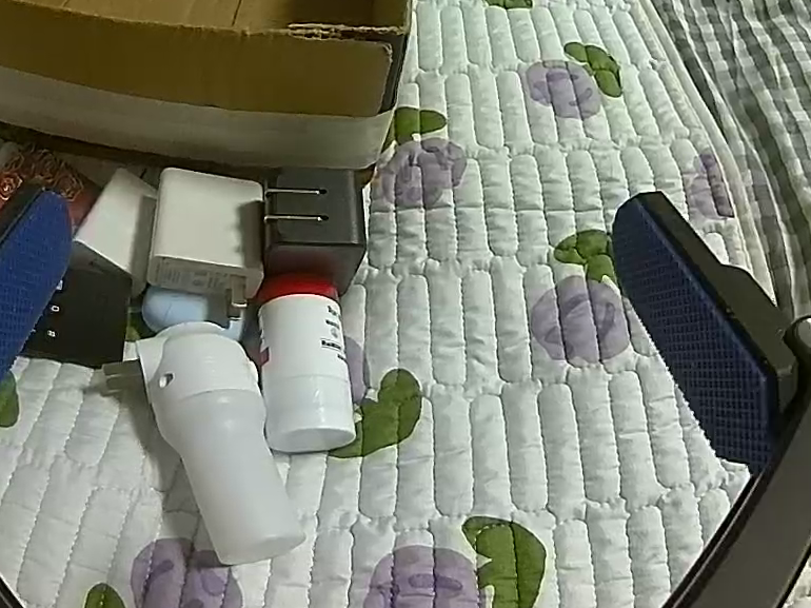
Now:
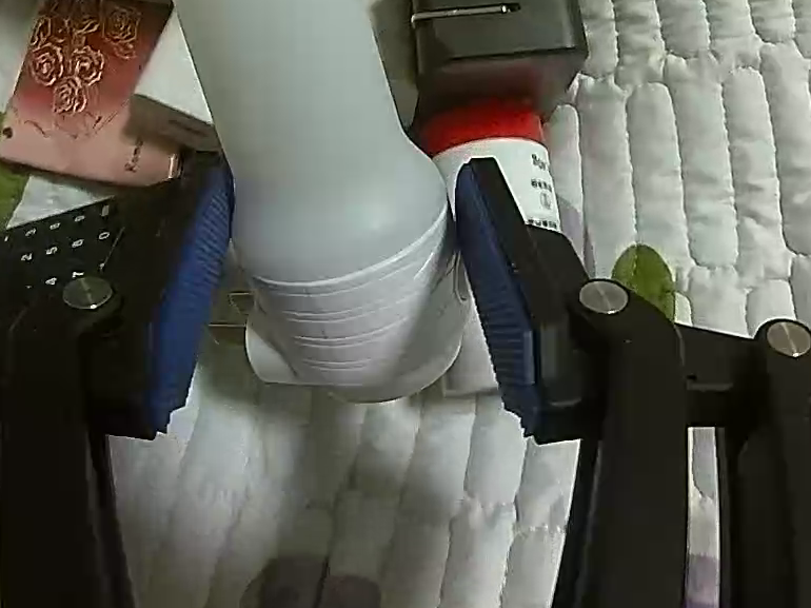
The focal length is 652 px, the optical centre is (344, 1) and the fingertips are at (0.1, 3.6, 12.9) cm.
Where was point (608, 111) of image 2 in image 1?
[385, 289]
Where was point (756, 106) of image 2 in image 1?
[483, 293]
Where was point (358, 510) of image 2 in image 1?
[211, 514]
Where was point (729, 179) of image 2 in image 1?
[461, 335]
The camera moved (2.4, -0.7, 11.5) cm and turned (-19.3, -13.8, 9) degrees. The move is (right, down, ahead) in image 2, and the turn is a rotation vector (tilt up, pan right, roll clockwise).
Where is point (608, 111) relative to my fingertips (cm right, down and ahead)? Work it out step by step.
Same point in image 1: (385, 289)
Lens distortion: too large to triangulate
Depth ≈ 17.8 cm
Right of the camera ≈ 7.7 cm
Down from the camera ≈ 3.2 cm
From the fingertips = (right, down, depth) − fingertips = (7.7, 3.2, 17.8) − (0.1, 3.6, 12.9) = (7.6, -0.4, 4.9) cm
Between the fingers? no
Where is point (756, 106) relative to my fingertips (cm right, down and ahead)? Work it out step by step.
Same point in image 1: (483, 293)
Lens distortion: too large to triangulate
Depth ≈ 15.9 cm
Right of the camera ≈ 11.9 cm
Down from the camera ≈ 3.0 cm
From the fingertips = (right, down, depth) − fingertips = (11.9, 3.0, 15.9) − (0.1, 3.6, 12.9) = (11.8, -0.6, 3.0) cm
Between the fingers? no
